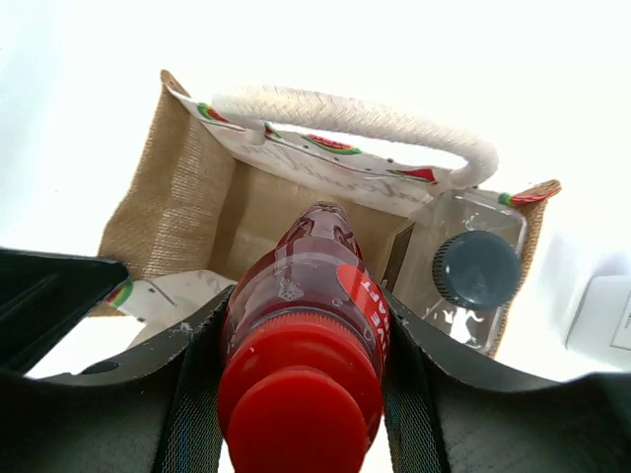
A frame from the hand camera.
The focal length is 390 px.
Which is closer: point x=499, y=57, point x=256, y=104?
point x=256, y=104

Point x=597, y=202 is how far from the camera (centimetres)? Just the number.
34.4

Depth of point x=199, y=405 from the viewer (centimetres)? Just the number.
9.0

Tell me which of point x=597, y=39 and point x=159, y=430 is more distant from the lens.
point x=597, y=39

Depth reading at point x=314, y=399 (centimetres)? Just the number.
6.7

